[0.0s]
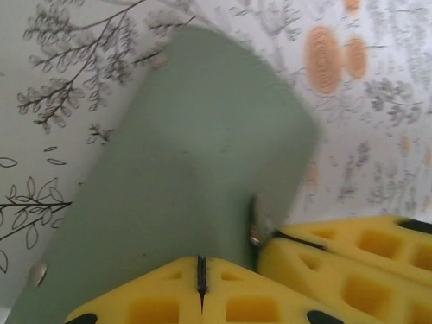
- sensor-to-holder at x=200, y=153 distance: 0.131 metres
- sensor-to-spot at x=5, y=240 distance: 0.094 metres
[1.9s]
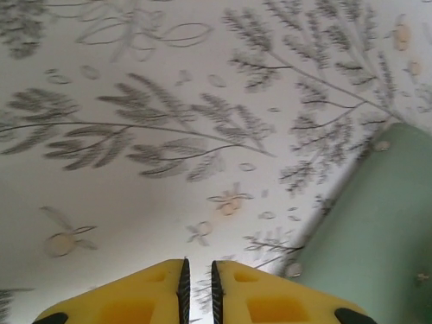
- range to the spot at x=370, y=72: 0.170 metres
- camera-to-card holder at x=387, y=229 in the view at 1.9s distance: 0.164 metres
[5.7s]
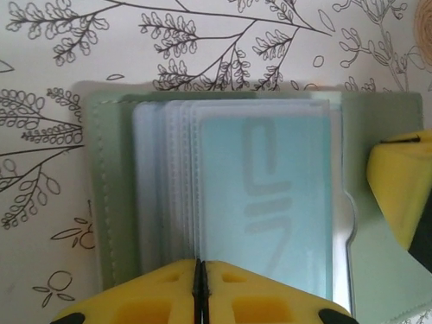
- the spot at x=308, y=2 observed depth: 0.130 metres
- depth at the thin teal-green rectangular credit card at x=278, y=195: 0.111 metres
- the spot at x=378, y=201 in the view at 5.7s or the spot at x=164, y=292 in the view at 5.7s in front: the spot at x=164, y=292 in the view at 5.7s
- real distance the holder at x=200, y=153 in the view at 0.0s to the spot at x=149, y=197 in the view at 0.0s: 0.027 metres
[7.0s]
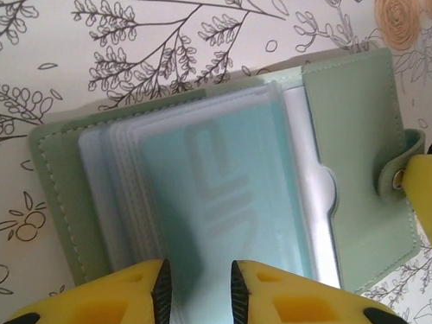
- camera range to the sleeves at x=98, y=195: 0.097 metres
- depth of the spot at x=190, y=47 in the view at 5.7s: 0.105 metres
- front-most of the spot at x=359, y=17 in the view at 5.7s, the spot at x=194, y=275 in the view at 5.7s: the spot at x=194, y=275 in the view at 5.7s
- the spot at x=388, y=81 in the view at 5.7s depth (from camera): 0.160 metres
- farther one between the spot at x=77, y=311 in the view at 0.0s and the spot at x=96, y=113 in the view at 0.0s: the spot at x=96, y=113 in the view at 0.0s
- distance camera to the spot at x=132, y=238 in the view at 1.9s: 0.120 metres
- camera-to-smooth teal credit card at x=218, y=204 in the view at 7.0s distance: 0.112 metres
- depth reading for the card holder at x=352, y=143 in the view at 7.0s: 0.150 metres
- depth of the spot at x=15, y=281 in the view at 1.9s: 0.103 metres
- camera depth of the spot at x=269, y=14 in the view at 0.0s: 0.166 metres
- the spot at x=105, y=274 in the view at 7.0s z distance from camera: 0.101 metres
